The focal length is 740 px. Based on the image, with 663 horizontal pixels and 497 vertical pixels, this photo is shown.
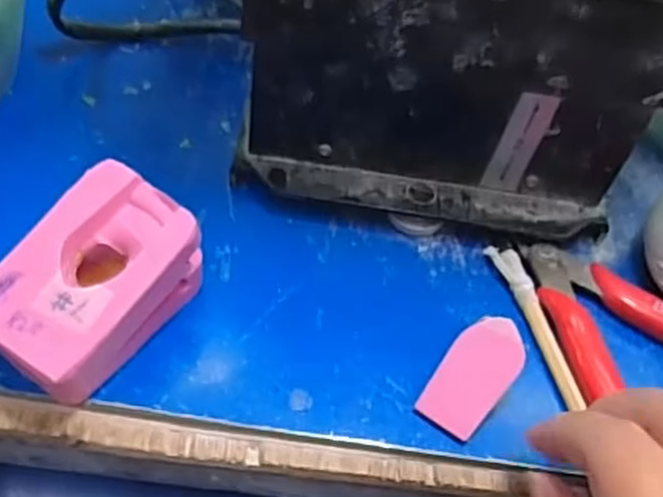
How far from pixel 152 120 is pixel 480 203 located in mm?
151

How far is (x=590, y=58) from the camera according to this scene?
10.10 inches

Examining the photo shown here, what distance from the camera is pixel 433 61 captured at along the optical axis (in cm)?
26.3

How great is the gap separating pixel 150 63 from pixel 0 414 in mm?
187

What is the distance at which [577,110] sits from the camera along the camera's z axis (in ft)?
0.910

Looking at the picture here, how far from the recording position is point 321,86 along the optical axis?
27.9 cm

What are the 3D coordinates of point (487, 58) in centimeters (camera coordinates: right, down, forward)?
(5.3, -6.5, 25.7)

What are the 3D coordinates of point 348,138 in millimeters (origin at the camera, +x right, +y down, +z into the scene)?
(7, -44, 299)

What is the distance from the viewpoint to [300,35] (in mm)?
257

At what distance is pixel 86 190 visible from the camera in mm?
248

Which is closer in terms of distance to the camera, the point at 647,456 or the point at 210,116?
the point at 647,456

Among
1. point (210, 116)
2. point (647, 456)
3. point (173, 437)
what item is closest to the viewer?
point (647, 456)

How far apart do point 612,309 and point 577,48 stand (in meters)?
0.105

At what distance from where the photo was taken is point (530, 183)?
1.011ft

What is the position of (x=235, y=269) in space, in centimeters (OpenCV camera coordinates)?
(-3.8, 0.8, 29.1)

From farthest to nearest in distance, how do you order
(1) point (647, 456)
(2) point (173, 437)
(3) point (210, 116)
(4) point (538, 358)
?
(3) point (210, 116), (4) point (538, 358), (2) point (173, 437), (1) point (647, 456)

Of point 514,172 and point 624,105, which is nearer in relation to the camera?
point 624,105

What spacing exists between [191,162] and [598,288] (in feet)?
0.581

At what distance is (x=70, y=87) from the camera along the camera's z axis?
0.342 m

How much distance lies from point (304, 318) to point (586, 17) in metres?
0.142

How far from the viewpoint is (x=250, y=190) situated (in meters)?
0.316

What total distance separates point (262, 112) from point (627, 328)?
0.543 feet

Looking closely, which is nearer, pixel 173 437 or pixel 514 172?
pixel 173 437
